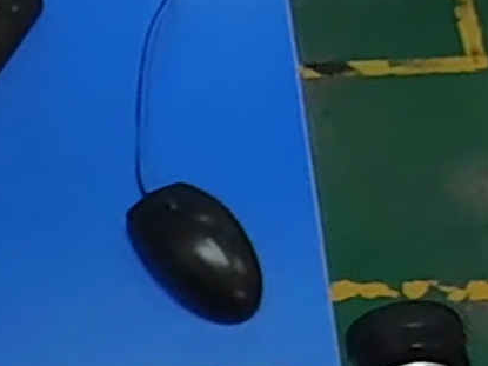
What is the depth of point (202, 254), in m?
0.599
